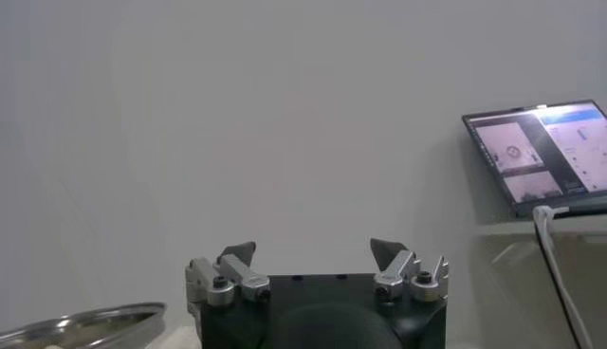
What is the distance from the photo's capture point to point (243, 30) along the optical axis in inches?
25.28

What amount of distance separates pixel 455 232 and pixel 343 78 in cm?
38.9

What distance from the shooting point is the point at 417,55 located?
0.682 meters

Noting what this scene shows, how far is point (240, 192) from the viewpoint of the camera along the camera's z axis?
59.5 cm

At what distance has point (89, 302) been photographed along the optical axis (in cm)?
54.6

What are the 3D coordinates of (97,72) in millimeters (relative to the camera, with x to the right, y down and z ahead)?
(-406, -209, 603)

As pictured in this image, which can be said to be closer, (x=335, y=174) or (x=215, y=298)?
(x=215, y=298)

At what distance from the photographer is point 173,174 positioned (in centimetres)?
59.0

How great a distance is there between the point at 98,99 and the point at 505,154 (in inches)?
31.47

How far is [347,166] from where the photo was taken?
2.047 feet

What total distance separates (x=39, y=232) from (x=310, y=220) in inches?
19.31

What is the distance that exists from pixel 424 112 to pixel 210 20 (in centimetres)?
48.5

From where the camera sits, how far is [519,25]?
0.729m

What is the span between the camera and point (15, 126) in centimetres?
57.8

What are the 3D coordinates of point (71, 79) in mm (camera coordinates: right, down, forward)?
(-452, -194, 597)

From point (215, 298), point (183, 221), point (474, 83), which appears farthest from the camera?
point (474, 83)

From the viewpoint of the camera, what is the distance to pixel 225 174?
0.598 m

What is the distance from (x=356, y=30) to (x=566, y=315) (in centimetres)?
61.7

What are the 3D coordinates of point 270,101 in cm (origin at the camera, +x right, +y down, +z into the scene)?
(-7.0, -15.8, 62.8)

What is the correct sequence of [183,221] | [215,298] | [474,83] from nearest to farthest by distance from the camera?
1. [215,298]
2. [183,221]
3. [474,83]

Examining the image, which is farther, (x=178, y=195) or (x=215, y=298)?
(x=178, y=195)

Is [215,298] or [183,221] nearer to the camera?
[215,298]

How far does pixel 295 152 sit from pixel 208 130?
0.175 meters
